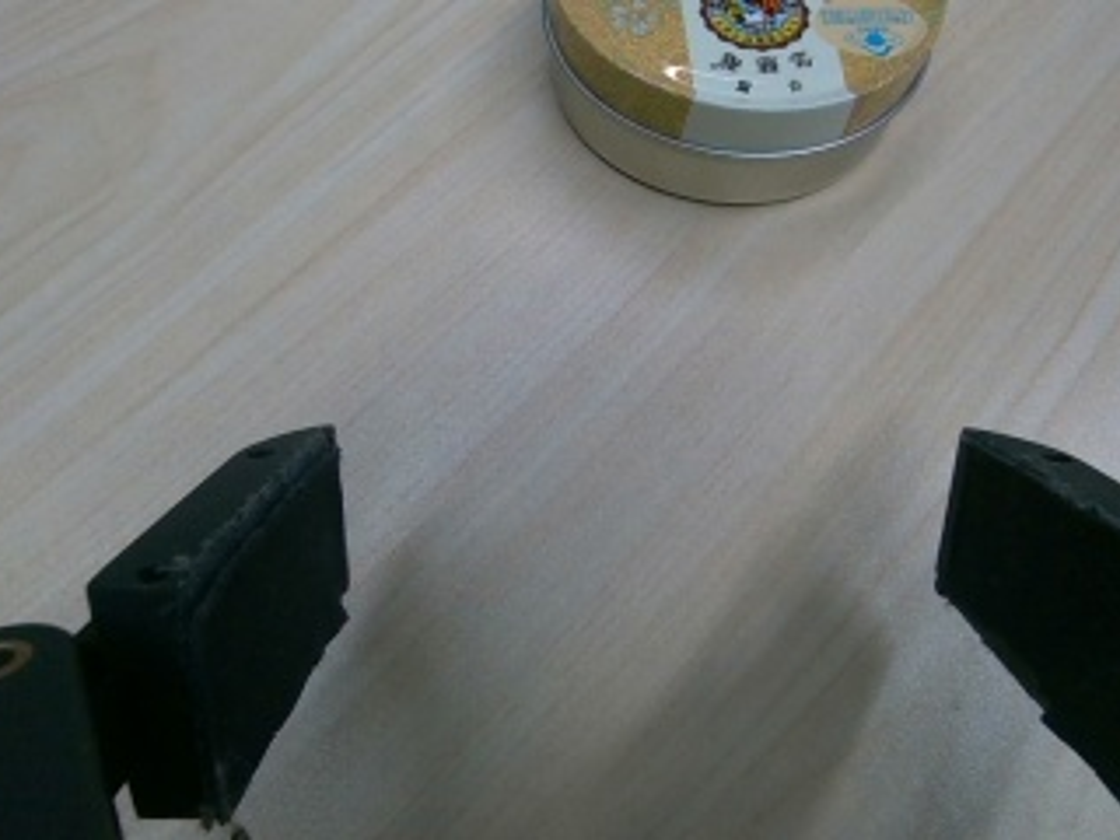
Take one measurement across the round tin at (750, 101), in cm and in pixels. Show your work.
Physical size ≈ 6.0 cm
Edges: (561, 101), (904, 101)
Size in the image = 904 − 561 = 343 px
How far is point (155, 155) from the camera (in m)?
0.143
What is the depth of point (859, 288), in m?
0.135
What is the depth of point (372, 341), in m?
0.129
